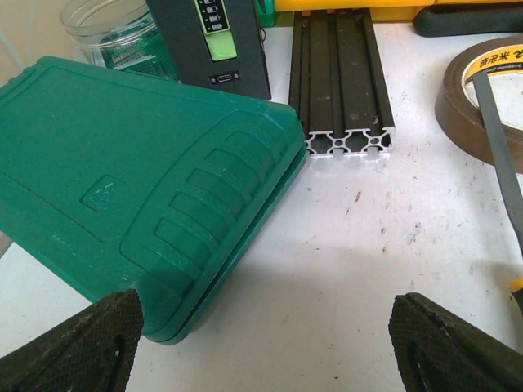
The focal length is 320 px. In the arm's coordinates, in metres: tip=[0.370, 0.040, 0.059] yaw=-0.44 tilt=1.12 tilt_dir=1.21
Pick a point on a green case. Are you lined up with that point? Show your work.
Green case: at (142, 181)
Going straight down, the gripper lands at: (289, 351)
Offset right in the picture ≈ -0.057 m
Offset up in the picture ≈ 0.060 m
Picture right, in the arm's axes = (cos(yaw), sin(yaw)) = (cos(-0.44), sin(-0.44)) = (0.905, -0.426)
Picture up, in the arm's axes = (-sin(yaw), cos(yaw)) = (0.426, 0.905)
Move = offset right × picture right + offset up × picture up = -0.057 × (0.905, -0.426) + 0.060 × (0.426, 0.905) = (-0.026, 0.079) m
Goal = tip + move = (0.370, 0.040) + (-0.026, 0.079) = (0.344, 0.119) m
Distance to move = √((-0.026)² + 0.079²) = 0.083 m
Lined up (within 0.02 m)? 0.083 ≥ 0.02, so no
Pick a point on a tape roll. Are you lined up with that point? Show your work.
Tape roll: at (498, 56)
Going straight down, the gripper lands at: (289, 351)
Offset right in the picture ≈ 0.140 m
Offset up in the picture ≈ 0.160 m
Picture right, in the arm's axes = (cos(yaw), sin(yaw)) = (cos(-0.44), sin(-0.44)) = (0.905, -0.426)
Picture up, in the arm's axes = (-sin(yaw), cos(yaw)) = (0.426, 0.905)
Move = offset right × picture right + offset up × picture up = 0.140 × (0.905, -0.426) + 0.160 × (0.426, 0.905) = (0.195, 0.085) m
Goal = tip + move = (0.370, 0.040) + (0.195, 0.085) = (0.565, 0.125) m
Distance to move = √(0.195² + 0.085²) = 0.213 m
Lined up (within 0.02 m)? 0.213 ≥ 0.02, so no
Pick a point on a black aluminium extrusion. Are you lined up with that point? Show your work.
Black aluminium extrusion: at (338, 97)
Going straight down, the gripper lands at: (289, 351)
Offset right in the picture ≈ 0.039 m
Offset up in the picture ≈ 0.139 m
Picture right, in the arm's axes = (cos(yaw), sin(yaw)) = (cos(-0.44), sin(-0.44)) = (0.905, -0.426)
Picture up, in the arm's axes = (-sin(yaw), cos(yaw)) = (0.426, 0.905)
Move = offset right × picture right + offset up × picture up = 0.039 × (0.905, -0.426) + 0.139 × (0.426, 0.905) = (0.095, 0.109) m
Goal = tip + move = (0.370, 0.040) + (0.095, 0.109) = (0.465, 0.149) m
Distance to move = √(0.095² + 0.109²) = 0.145 m
Lined up (within 0.02 m)? 0.145 ≥ 0.02, so no
